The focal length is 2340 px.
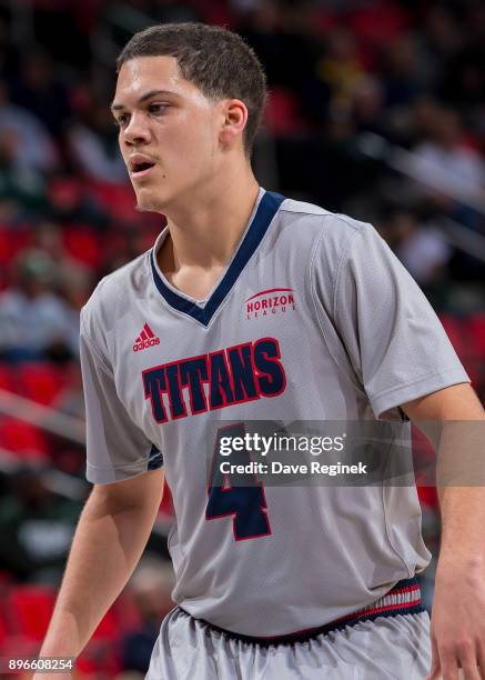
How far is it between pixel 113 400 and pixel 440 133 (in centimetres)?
1584

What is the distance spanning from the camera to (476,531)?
4.29 meters

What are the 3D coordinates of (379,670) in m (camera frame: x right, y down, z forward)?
(0.29, 0.70, 4.95)

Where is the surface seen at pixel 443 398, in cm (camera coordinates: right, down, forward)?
(40, 12, 462)

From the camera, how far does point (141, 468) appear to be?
5983 mm

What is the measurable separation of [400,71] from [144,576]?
11.5 metres

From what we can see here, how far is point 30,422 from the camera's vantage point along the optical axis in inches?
551

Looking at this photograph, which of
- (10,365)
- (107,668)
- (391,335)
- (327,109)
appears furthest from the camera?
(327,109)

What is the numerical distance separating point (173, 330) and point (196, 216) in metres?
0.27

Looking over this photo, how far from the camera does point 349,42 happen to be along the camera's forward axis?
2415 cm

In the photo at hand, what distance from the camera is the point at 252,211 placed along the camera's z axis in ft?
17.9

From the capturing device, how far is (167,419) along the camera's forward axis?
5.36 m

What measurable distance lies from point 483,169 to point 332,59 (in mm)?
2226

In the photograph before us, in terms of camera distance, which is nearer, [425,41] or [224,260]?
[224,260]

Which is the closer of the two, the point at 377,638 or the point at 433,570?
the point at 377,638

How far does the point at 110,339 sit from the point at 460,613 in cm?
173

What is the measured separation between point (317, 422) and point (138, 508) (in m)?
1.12

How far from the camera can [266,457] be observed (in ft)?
16.9

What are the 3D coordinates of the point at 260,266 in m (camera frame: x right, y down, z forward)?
(0.04, -0.17, 5.26)

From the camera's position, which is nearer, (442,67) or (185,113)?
(185,113)

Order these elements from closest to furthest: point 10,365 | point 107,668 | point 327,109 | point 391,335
point 391,335, point 107,668, point 10,365, point 327,109

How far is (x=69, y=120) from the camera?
20.0m

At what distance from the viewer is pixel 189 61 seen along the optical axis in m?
5.26
